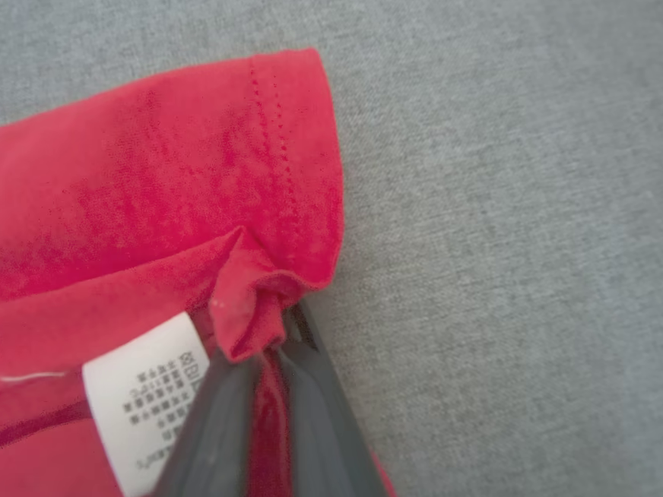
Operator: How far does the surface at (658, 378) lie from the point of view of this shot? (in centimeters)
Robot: 9.9 centimeters
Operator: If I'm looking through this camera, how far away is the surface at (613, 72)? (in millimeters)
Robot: 122 millimeters
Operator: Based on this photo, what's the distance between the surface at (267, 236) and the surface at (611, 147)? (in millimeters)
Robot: 99 millimeters
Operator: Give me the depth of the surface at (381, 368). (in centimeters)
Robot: 9.4 centimeters
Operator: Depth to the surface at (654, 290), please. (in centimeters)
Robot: 10.4 centimeters
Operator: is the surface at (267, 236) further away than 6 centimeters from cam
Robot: yes
